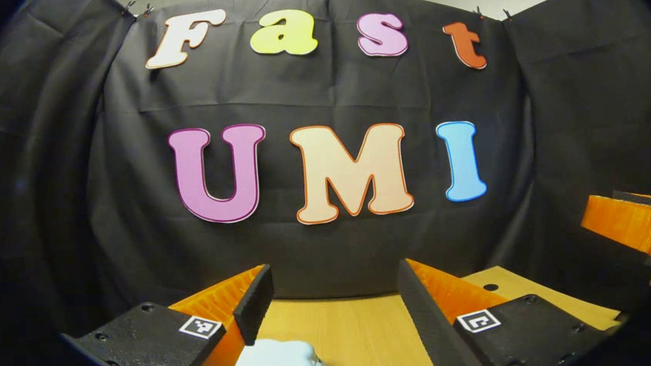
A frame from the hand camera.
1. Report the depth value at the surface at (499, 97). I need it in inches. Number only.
28.5
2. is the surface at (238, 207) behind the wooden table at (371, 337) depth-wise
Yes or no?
yes
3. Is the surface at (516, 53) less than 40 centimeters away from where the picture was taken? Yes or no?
no
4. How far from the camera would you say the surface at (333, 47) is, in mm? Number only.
697
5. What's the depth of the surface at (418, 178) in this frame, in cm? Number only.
70.6
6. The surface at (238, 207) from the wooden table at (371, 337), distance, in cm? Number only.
54.4
